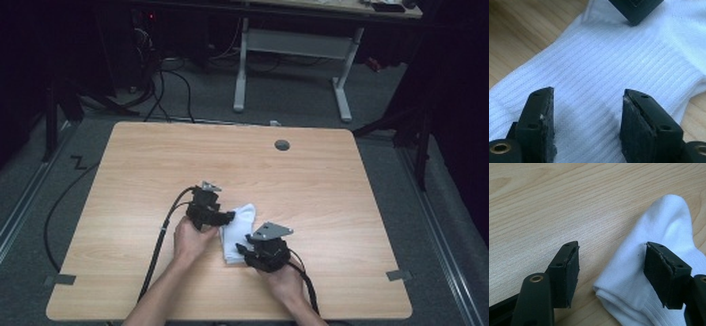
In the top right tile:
what is distance of the sock located at column 645, row 50 to the camera
Give it in metres. Format: JSON
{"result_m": 0.133}
How far is pixel column 586, row 92 from me, looking through this camera, in metres? Format: JSON
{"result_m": 0.116}
Tell me the distance between pixel column 580, row 116 and pixel column 563, row 153. Give it in metres. Format: JSON
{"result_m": 0.018}
Pixel column 581, row 15 nearer to the lens than pixel column 580, row 116? Format: JSON
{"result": false}
Can you see whether pixel column 553, row 44 or pixel column 604, row 149 is farther from the camera? Format: JSON
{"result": "pixel column 553, row 44"}
Find the depth of pixel column 633, row 39. Give it in metres. Format: JSON
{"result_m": 0.142}
Say the depth of pixel column 563, row 153. Give it in metres. Format: JSON
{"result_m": 0.094}
Estimate the true distance between the sock located at column 645, row 50 and pixel column 586, row 92. Give it in metres. Format: JSON
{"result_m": 0.040}
